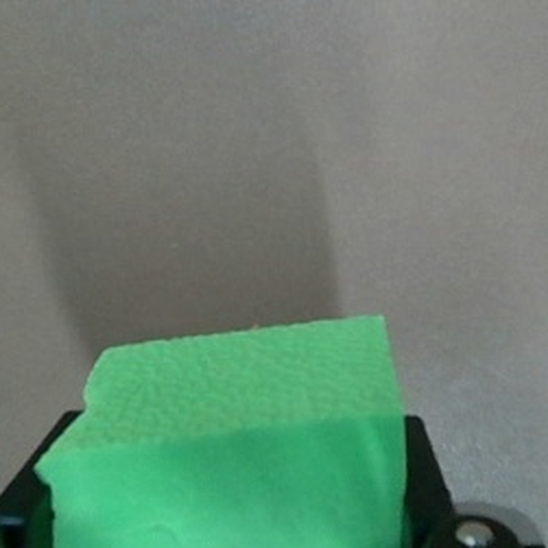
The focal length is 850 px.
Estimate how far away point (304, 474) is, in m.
0.123
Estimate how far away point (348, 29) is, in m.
0.218
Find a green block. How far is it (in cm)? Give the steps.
Pixel: (230, 474)
Endpoints: (56, 527), (402, 494)
Size in the image = sqrt((402 - 56)^2 + (527 - 494)^2) = 348 px
True size ≈ 5.0 cm
Distance = focal length * true size / size in the image = 850 * 5.0 / 348 = 12.2 cm
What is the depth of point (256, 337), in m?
0.153
